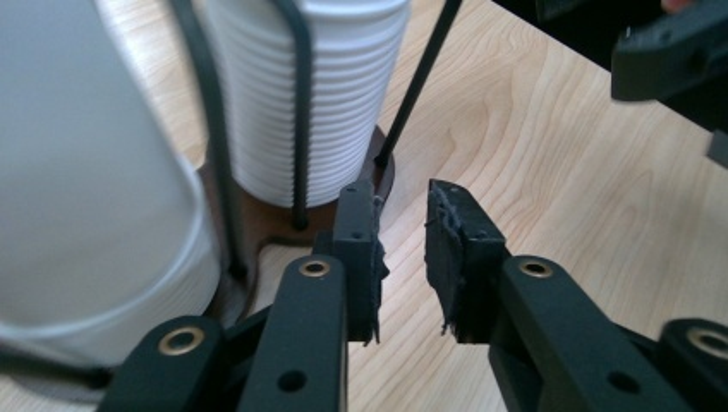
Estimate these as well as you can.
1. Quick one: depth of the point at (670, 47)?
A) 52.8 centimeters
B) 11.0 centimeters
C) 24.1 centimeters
B)
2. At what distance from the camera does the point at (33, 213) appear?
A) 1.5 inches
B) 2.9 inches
B)
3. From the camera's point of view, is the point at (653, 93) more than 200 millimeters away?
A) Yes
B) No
B)
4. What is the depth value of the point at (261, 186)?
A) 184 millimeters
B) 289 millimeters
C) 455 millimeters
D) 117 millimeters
A)
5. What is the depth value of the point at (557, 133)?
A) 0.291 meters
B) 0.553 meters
A)
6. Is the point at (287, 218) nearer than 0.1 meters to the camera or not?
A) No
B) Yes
A)
